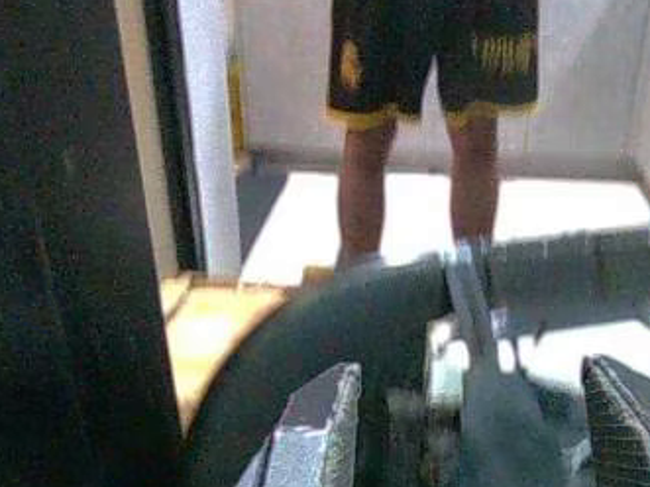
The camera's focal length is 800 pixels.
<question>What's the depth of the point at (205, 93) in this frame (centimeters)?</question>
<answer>I'd say 111.7 centimeters.</answer>
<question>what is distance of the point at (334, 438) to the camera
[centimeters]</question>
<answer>Somewhere near 8.6 centimeters.</answer>
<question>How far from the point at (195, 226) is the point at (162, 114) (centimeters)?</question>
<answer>It's about 16.2 centimeters.</answer>
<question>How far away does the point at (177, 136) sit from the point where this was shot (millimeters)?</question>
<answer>Looks like 1061 millimeters.</answer>
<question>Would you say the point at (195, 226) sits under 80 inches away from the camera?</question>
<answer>yes</answer>
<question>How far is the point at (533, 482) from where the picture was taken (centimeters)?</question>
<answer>It's 29.3 centimeters away.</answer>
